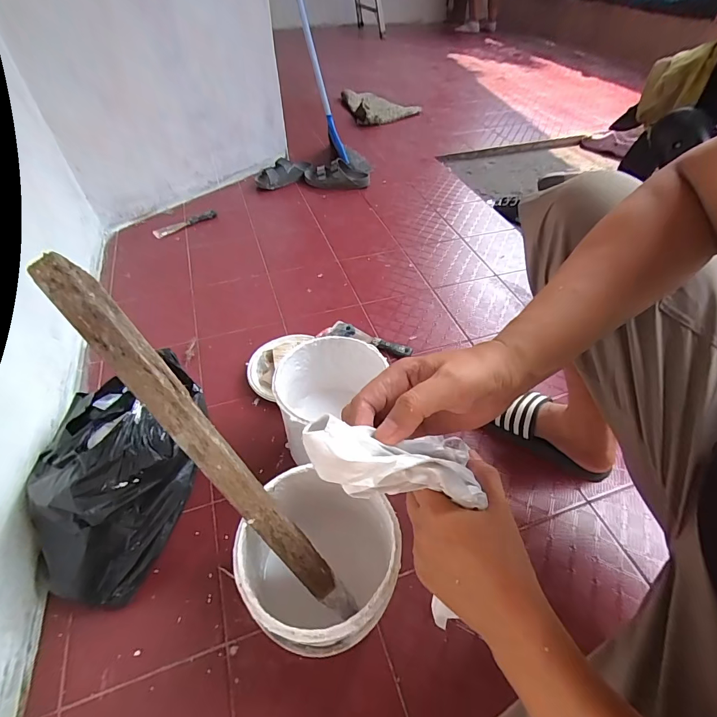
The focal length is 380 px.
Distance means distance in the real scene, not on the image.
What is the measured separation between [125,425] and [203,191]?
1253 mm

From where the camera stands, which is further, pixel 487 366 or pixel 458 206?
pixel 458 206

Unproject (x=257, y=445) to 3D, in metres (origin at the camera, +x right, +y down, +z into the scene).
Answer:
(-0.183, 0.159, 0.696)

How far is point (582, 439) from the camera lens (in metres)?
0.643

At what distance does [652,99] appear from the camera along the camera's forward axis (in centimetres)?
96.0

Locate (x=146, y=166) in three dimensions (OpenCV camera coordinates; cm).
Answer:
(-72.6, -65.6, 131.1)

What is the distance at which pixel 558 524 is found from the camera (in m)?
0.630

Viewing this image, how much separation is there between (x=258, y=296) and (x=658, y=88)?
3.716 feet

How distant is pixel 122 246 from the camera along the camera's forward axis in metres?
1.199

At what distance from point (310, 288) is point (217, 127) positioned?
2.976 feet

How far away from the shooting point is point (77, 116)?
112.8 cm

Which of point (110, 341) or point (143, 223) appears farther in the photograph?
point (143, 223)

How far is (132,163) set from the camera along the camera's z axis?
1275 millimetres

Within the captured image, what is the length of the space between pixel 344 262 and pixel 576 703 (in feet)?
3.330

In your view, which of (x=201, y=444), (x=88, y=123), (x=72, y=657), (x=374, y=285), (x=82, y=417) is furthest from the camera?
(x=88, y=123)

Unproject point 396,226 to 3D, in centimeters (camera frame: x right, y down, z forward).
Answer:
(12.3, -42.7, 123.9)

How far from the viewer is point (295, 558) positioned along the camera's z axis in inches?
18.06

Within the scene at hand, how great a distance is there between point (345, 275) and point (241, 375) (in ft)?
1.353

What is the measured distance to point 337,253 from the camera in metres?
1.145

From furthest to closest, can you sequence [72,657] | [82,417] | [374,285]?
[374,285] → [82,417] → [72,657]

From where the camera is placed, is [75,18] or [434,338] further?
[75,18]

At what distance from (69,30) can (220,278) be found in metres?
0.801

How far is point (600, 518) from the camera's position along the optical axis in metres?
0.634
